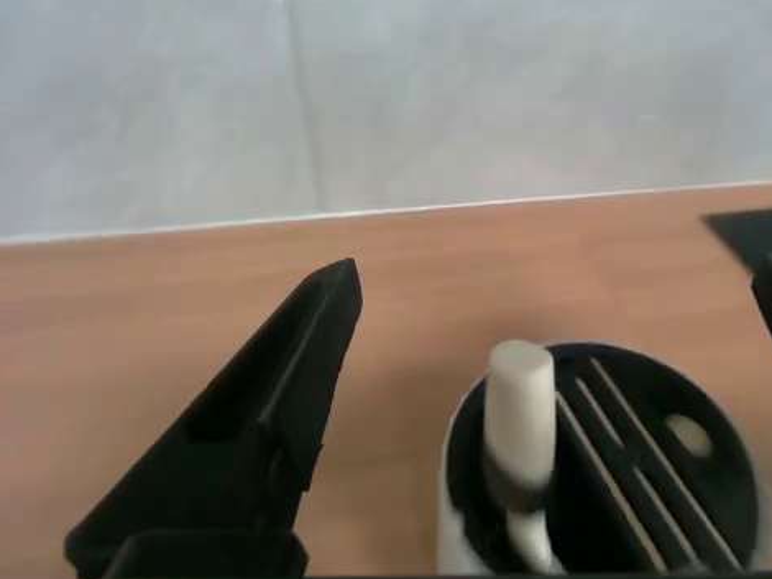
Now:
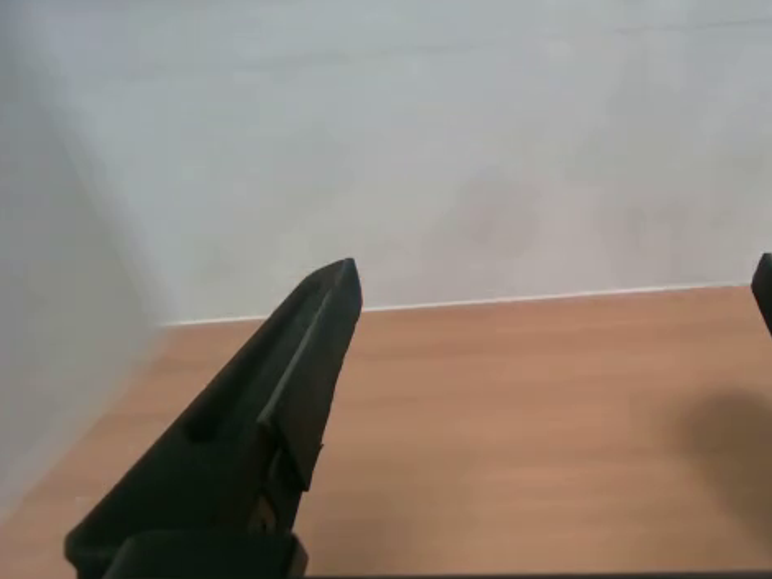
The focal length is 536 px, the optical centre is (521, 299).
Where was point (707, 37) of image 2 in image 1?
out of view
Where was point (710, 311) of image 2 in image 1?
[414, 241]
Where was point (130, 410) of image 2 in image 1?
out of view
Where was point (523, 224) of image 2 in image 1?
[116, 107]
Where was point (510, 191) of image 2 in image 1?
[71, 48]
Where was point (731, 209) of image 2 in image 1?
[441, 106]
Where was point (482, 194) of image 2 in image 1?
[13, 48]
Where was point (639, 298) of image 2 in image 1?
[326, 221]
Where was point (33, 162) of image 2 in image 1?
out of view
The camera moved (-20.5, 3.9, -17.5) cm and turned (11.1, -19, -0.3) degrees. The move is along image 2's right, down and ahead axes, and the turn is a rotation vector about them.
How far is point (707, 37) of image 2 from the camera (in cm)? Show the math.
Match in image 1: out of view, so can't triangulate
Estimated depth ≈ 68.7 cm
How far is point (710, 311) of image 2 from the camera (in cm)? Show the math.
Match in image 1: (414, 241)
Lens distortion: small
Corrected for the turn = (414, 241) rotated by (-11.1, 19, 0.3) degrees = (594, 346)
Disparity in x = 594 - 710 = -116 px
Pixels from centre = 594 - 521 = 73 px
Depth = (focal length × move right - pixels from centre × move ahead) / disparity = (536 × (-20.5) - 73 × (-17.5)) / (-116) = (-10988 - (-1277.5)) / (-116) = -9710.5 / (-116) = 83.7 cm
